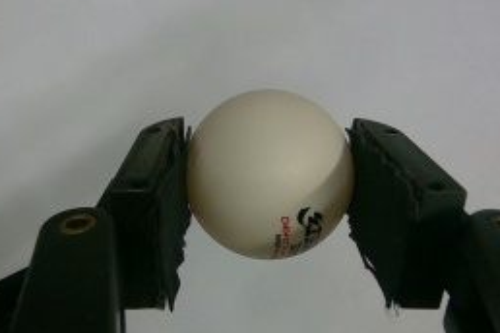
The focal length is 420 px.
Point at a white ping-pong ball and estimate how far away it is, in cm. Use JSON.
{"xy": [270, 173], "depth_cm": 8.7}
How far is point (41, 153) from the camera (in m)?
0.227
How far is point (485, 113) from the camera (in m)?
0.252
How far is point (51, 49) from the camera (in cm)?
24.3
